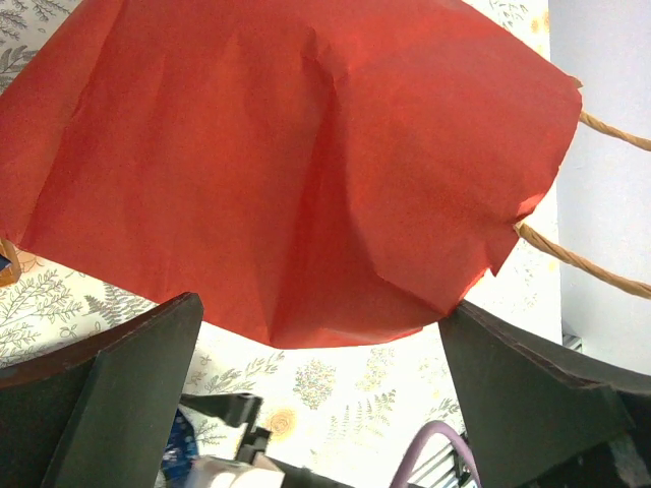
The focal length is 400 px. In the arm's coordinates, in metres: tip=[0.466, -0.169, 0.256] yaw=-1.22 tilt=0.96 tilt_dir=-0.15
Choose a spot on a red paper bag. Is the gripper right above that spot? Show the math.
Red paper bag: pixel (317, 165)
Going straight down, the gripper lands at: (167, 252)
Gap right in the image ≈ 0.013 m
Gap up in the image ≈ 0.053 m
Image right, in the arm's axes = (cos(yaw), sin(yaw)) = (cos(-1.22), sin(-1.22)) = (0.344, -0.939)
Image up, in the arm's axes = (-sin(yaw), cos(yaw)) = (0.939, 0.344)
Move = gap right × image right + gap up × image up = 0.013 × (0.344, -0.939) + 0.053 × (0.939, 0.344) = (0.054, 0.006) m
Target = tip + move = (0.466, -0.169) + (0.054, 0.006) = (0.520, -0.163) m
Distance to move = √(0.054² + 0.006²) = 0.054 m
Lined up (within 0.02 m)? 0.054 ≥ 0.02, so no
